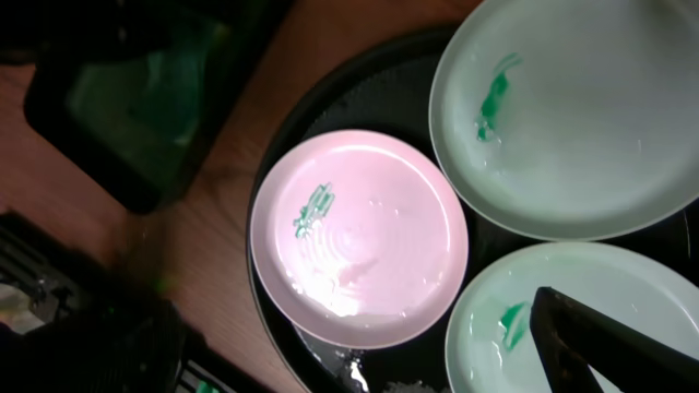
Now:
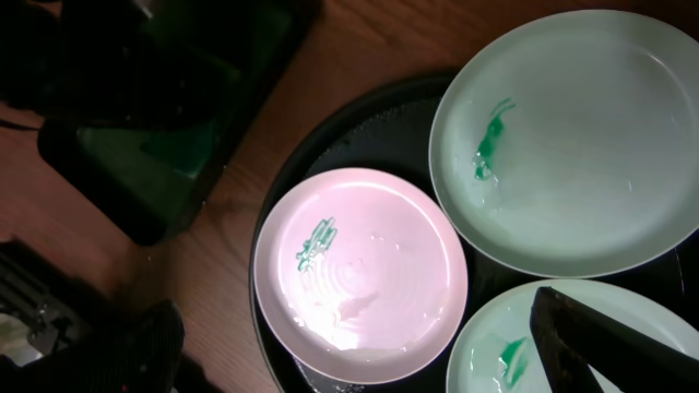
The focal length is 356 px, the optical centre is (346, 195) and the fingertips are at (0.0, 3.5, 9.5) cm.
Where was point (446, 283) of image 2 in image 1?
[446, 247]
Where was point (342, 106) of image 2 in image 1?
[338, 65]
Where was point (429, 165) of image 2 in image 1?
[429, 126]
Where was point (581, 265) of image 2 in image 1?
[584, 228]
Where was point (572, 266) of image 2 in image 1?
[575, 229]
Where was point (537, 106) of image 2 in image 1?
[545, 61]
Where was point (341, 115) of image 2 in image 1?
[337, 74]
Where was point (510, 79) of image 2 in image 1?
[517, 32]
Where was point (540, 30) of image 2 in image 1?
out of view
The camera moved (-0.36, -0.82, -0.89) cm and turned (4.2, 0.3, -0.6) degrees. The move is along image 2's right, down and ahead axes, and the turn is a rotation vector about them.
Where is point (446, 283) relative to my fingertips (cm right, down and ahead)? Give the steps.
In image 1: (446, 247)
Lens distortion: small
Without the rotation = (446, 247) rotated by (-4.2, -0.3, 0.6) degrees = (445, 275)
Disparity in y = 275 − 283 = -8 px, too small to triangulate
Estimated depth ≈ 30.1 cm
Right of the camera = (x − centre x) × depth ÷ focal length = (446 − 346) × 30.1 ÷ 356 = 8.5 cm
Down from the camera = (y − centre y) × depth ÷ focal length = (283 − 195) × 30.1 ÷ 356 = 7.4 cm
From the fingertips = (right, down, depth) − fingertips = (8.5, 7.4, 30.1) − (0.0, 3.5, 9.5) = (8.5, 3.9, 20.6) cm
Between the fingers? no
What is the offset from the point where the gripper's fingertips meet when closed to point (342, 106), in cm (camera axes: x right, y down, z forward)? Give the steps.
In image 1: (338, 65)
Lens distortion: small, but the parallax is too slight for a reliable depth
Estimated depth ≈ 31.9 cm
Right of the camera = (x − centre x) × depth ÷ focal length = (342 − 346) × 31.9 ÷ 356 = -0.4 cm
Down from the camera = (y − centre y) × depth ÷ focal length = (106 − 195) × 31.9 ÷ 356 = -8.0 cm
From the fingertips = (right, down, depth) − fingertips = (-0.4, -8.0, 31.9) − (0.0, 3.5, 9.5) = (-0.4, -11.5, 22.4) cm
Between the fingers? no
